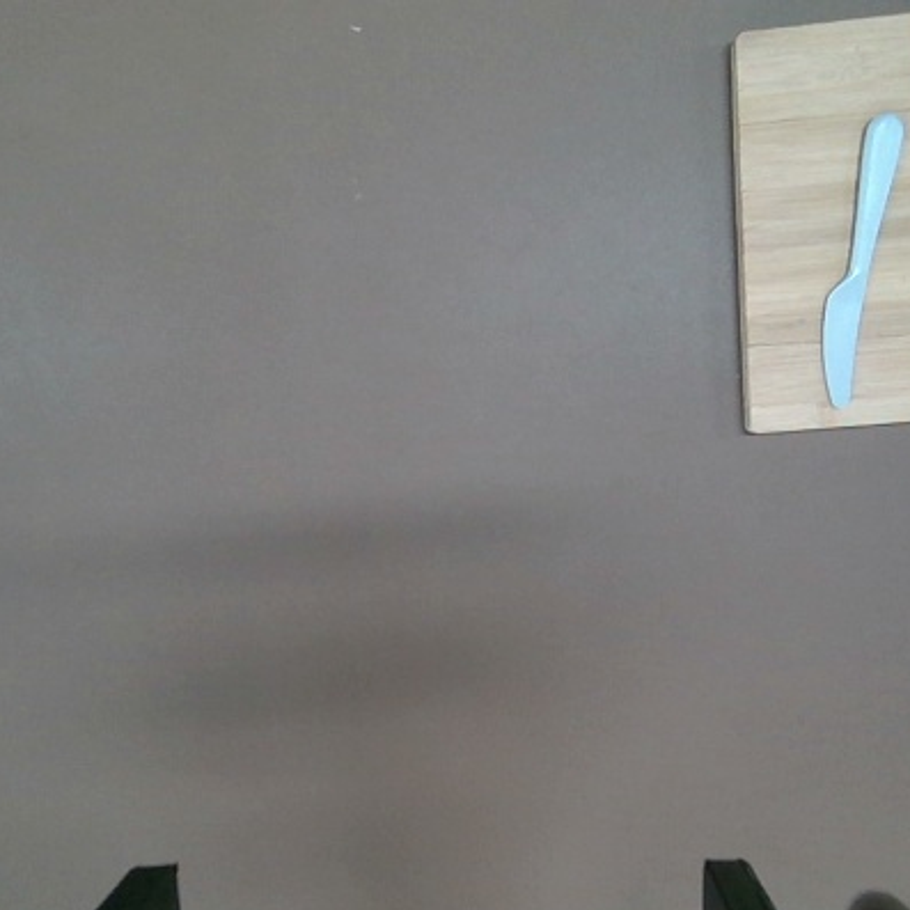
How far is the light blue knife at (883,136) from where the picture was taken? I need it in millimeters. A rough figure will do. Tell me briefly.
Maybe 530 mm.
